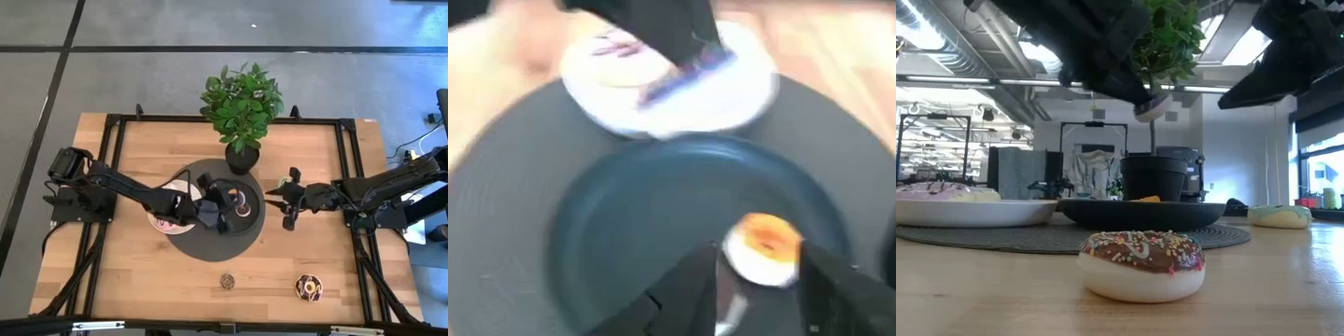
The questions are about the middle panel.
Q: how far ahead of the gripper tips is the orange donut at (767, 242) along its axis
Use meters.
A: 0.142m
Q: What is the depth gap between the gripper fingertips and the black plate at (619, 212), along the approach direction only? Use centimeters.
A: 17.2cm
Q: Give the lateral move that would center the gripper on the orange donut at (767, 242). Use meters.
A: right: 0.022m
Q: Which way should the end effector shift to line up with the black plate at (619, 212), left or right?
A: left
